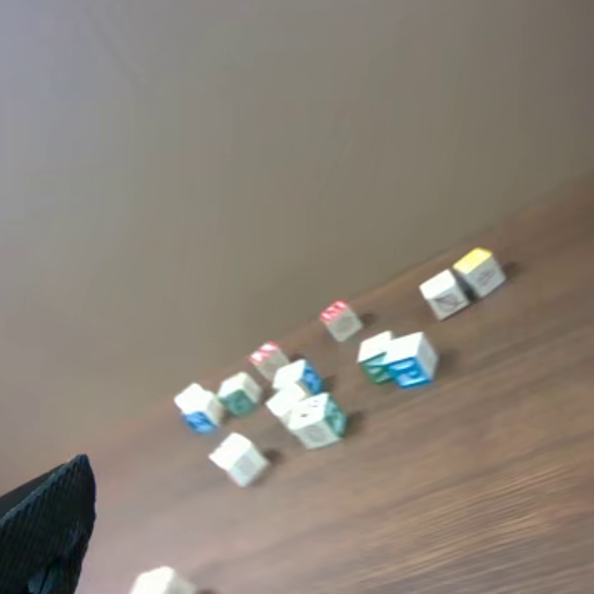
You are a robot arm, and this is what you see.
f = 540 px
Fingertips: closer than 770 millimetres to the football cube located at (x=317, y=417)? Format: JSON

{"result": true}

